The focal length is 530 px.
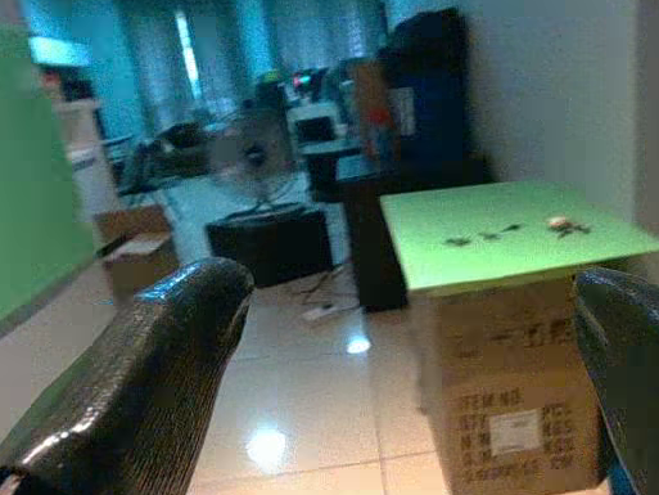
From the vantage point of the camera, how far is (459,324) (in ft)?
3.044

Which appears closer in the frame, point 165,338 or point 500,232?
point 165,338

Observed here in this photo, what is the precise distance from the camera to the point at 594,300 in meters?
0.091

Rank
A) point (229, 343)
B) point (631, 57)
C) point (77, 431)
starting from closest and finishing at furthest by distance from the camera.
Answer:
point (77, 431), point (229, 343), point (631, 57)

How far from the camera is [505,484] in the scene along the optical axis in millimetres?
1050

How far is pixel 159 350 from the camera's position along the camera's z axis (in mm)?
72

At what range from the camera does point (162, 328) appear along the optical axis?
76 millimetres

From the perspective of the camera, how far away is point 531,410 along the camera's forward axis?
3.231ft

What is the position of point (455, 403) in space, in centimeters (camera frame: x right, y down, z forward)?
(23.8, 29.3, 97.7)

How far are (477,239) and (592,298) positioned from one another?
0.965 m

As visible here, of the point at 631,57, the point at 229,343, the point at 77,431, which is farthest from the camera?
the point at 631,57

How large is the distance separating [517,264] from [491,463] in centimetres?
42.3

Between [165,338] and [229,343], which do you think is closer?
[165,338]

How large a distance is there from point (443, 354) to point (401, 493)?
406 millimetres

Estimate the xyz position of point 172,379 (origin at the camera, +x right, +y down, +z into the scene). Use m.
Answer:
(-0.020, 0.017, 0.070)

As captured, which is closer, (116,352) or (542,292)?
(116,352)

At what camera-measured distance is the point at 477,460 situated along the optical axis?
102.4 cm

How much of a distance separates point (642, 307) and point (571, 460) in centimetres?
114.0

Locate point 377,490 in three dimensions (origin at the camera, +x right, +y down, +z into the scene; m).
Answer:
(0.108, 0.545, 1.175)

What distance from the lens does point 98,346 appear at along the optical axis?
85 millimetres

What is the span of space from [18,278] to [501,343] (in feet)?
2.819

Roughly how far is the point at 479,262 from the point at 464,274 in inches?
2.06

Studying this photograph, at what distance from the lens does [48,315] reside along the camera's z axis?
1.001m
